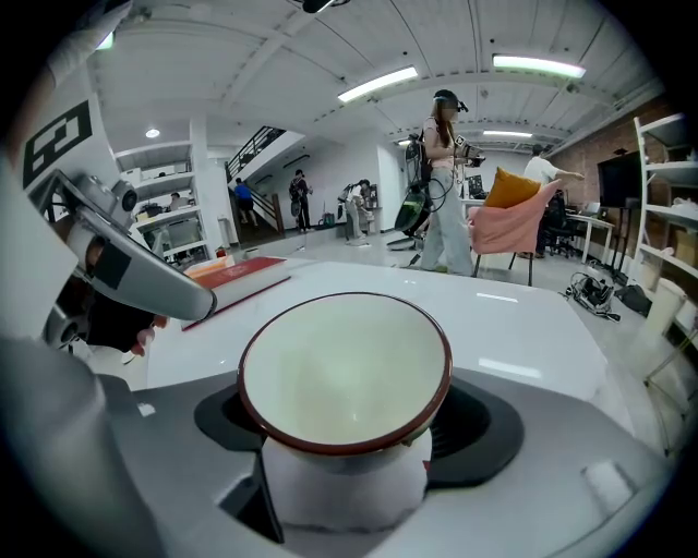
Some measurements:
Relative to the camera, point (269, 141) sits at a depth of 3.89 meters.
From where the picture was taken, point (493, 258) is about 1.64 meters away.
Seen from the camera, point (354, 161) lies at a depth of 3.87 meters.
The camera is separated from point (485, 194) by 2.03 meters.
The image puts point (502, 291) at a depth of 0.24 meters.
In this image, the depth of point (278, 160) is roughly 4.51 meters.
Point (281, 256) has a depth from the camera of 2.98 meters.
